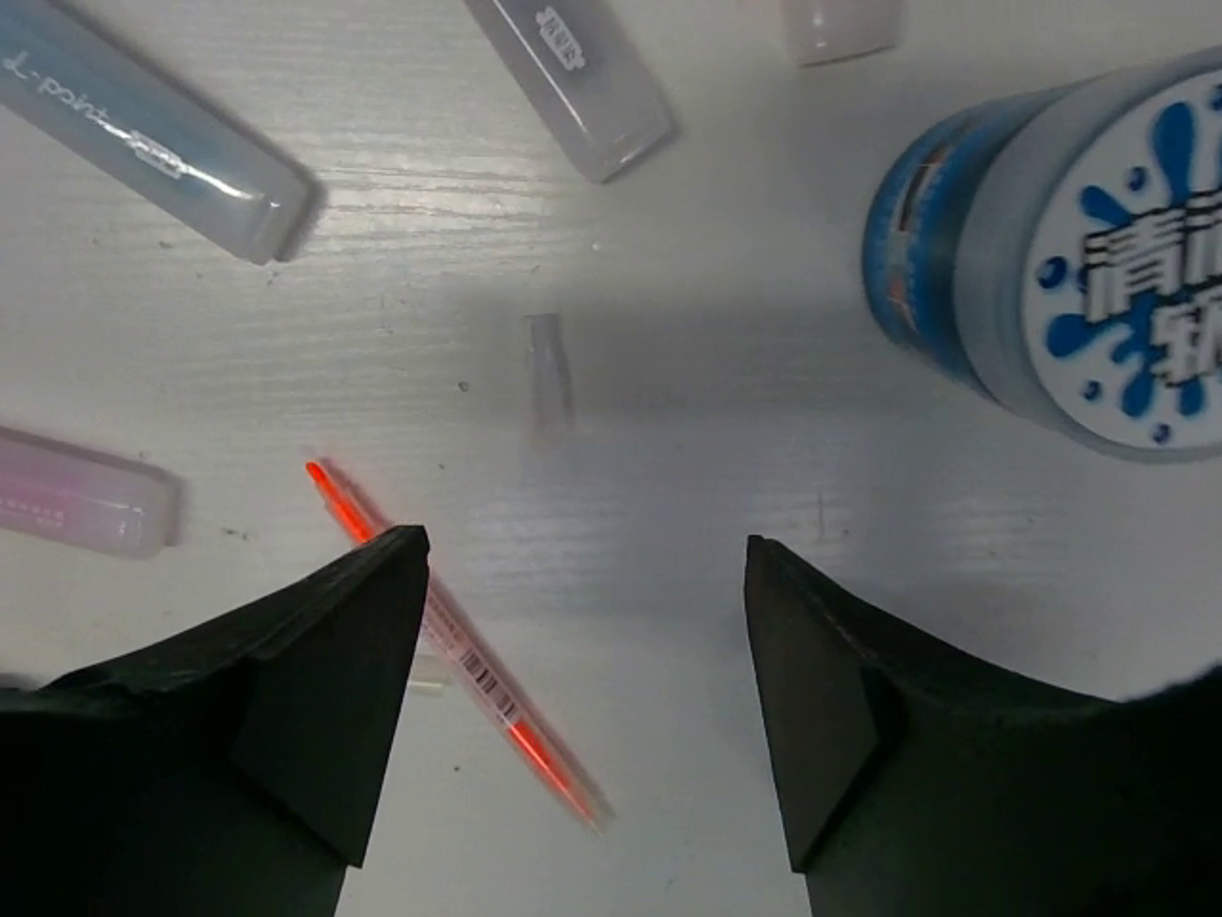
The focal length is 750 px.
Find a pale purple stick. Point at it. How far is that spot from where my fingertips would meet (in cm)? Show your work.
Where the fingertips would meet: at (580, 549), depth: about 14.9 cm
Pale purple stick: at (77, 488), depth: about 18.7 cm
Forward = object depth - fingertip depth = 18.7 - 14.9 = 3.8 cm
Right of the fingertips: about -12.9 cm
Down from the fingertips: about -1.1 cm
Straight-line distance = sqrt(forward^2 + right^2 + down^2) = sqrt(3.8^2 + (-12.9)^2 + (-1.1)^2) = 13.5 cm
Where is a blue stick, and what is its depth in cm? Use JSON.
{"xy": [155, 125], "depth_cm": 15.6}
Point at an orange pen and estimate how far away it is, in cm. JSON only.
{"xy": [442, 633], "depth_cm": 20.6}
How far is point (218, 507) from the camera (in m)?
0.200
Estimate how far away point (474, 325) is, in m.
0.184
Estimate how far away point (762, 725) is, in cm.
22.6
